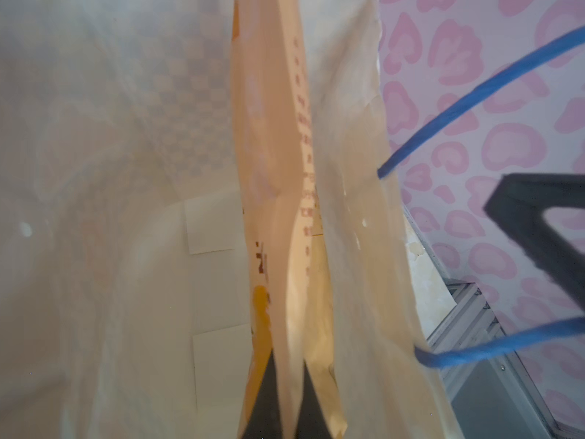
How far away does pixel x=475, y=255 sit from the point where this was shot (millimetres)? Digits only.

472

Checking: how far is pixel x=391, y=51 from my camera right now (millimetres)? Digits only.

430

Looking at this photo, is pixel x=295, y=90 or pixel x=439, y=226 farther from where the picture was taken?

pixel x=439, y=226

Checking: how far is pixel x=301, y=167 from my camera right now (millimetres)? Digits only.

72

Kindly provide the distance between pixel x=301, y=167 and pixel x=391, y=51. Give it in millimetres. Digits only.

472

